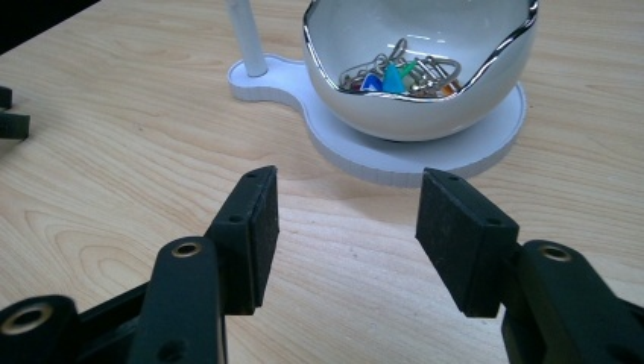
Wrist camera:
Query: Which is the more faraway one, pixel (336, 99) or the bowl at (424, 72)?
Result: The bowl at (424, 72)
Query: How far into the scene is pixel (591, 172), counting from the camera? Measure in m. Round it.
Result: 0.21m
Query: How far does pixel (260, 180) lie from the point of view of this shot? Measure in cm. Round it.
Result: 9cm
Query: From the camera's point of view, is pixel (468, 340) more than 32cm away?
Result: No
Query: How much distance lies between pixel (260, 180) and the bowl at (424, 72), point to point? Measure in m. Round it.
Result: 0.19m
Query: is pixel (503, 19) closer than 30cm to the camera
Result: Yes
